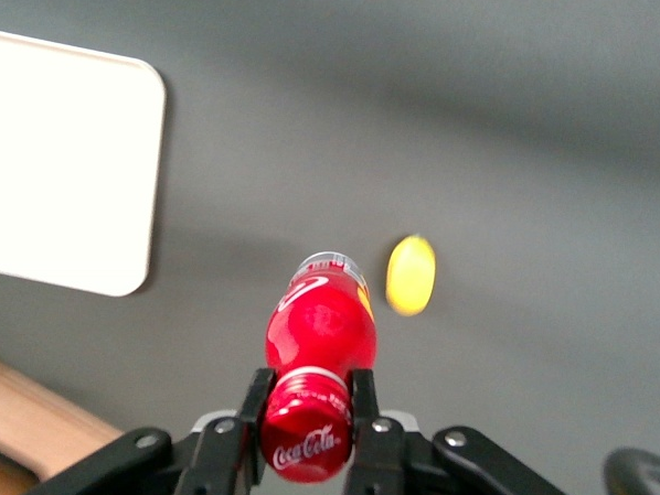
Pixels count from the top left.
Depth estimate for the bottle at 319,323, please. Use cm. The distance from the camera to the bottle at 319,323 is 16.5 centimeters.
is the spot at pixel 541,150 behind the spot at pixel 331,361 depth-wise Yep
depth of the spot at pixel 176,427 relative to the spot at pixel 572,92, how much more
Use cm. The spot at pixel 176,427 is farther from the camera than the spot at pixel 572,92 by 8.6 centimeters.
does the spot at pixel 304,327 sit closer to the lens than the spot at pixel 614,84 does Yep
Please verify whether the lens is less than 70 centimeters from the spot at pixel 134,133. Yep
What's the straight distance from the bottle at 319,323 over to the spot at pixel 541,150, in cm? The direct distance between the bottle at 319,323 and the spot at pixel 541,150 works out to 40.2 centimeters.
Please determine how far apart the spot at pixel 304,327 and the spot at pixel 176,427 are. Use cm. A string stretched from the spot at pixel 304,327 to the spot at pixel 176,427 would measure 45.9 centimeters.
